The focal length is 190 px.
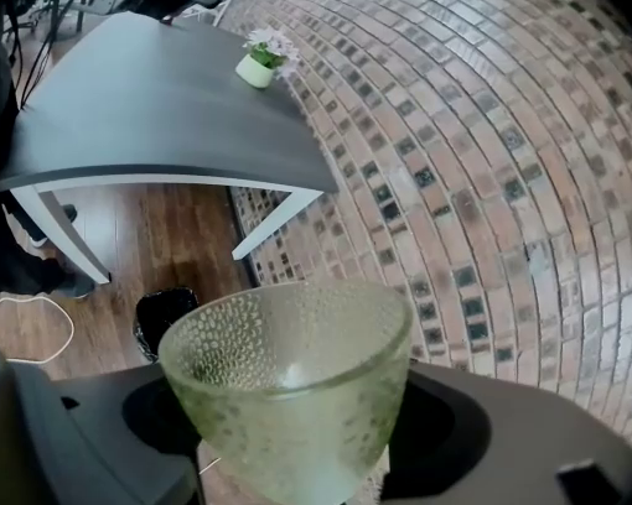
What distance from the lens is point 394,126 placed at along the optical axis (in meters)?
0.46

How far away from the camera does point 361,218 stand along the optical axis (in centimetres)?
57.0

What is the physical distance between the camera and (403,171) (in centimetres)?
46.8

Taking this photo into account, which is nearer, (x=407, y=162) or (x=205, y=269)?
(x=407, y=162)

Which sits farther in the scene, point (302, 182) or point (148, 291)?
point (148, 291)

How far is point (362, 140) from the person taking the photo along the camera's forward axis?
52.8 cm

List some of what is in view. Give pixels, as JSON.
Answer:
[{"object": "cup", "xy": [284, 360]}]

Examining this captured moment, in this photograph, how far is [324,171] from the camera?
580 mm

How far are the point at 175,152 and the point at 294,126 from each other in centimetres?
43.5

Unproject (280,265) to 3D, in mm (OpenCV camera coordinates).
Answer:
(-164, 60, 857)

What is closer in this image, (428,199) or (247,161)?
(247,161)

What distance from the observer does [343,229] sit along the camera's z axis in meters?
0.61

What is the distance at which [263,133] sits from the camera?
0.45 metres

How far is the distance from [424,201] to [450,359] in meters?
0.44

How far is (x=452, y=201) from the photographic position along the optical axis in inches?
15.71

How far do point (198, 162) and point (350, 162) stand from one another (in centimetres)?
44.1

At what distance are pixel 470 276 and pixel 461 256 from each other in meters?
0.05

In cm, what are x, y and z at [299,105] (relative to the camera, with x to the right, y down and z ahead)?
(-5.6, -60.6, 66.3)
